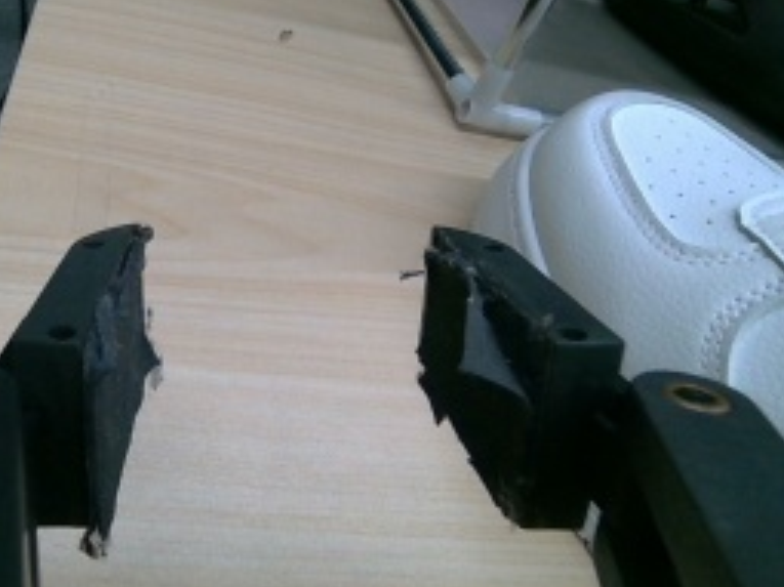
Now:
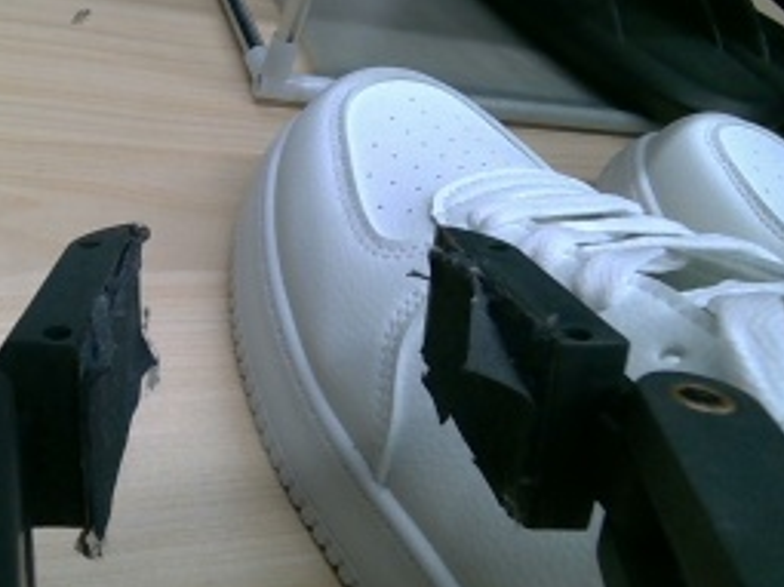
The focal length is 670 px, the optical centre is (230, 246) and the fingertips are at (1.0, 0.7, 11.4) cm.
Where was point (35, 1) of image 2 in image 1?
[243, 19]
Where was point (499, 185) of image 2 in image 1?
out of view
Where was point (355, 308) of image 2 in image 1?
[661, 311]
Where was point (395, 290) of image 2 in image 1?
[711, 295]
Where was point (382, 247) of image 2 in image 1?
[686, 253]
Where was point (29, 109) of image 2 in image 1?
[253, 112]
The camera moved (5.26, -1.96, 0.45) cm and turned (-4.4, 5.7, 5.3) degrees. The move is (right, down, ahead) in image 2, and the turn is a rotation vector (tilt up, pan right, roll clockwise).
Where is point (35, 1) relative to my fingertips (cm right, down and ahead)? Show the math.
Same point in image 1: (243, 19)
Lens distortion: small
Without the rotation = (243, 19) rotated by (4.4, -5.7, -5.3) degrees = (151, -38)
Disparity in x = 151 - 35 = 116 px
Pixels from centre = 151 - 230 = -79 px
Depth = (focal length · move right - pixels from centre · move ahead) / disparity = (670 · 5.26 - (-79) · 0.45) / 116 = (3524.2 - (-35.55)) / 116 = 3559.75 / 116 = 30.7 cm
Right of the camera = (x - centre x) · depth / focal length = (35 - 230) · 30.7 / 670 = -8.9 cm
Down from the camera = (y - centre y) · depth / focal length = (1 - 246) · 30.7 / 670 = -11.2 cm
From the fingertips = (right, down, depth) - fingertips = (-8.9, -11.2, 30.7) - (1.0, 0.7, 11.4) = (-9.9, -11.9, 19.3) cm
If I closed now, would that point be between the fingertips? no
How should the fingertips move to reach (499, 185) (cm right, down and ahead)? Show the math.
Same point in image 1: out of view, so can't triangulate
Depth ≈ 16.3 cm
Right of the camera = (x - centre x) · depth / focal length = (499 - 230) · 16.3 / 670 = 6.5 cm
Down from the camera = (y - centre y) · depth / focal length = (185 - 246) · 16.3 / 670 = -1.5 cm
From the fingertips = (right, down, depth) - fingertips = (6.5, -1.5, 16.3) - (1.0, 0.7, 11.4) = (5.5, -2.2, 4.9) cm
If I closed now, would that point be between the fingertips? no
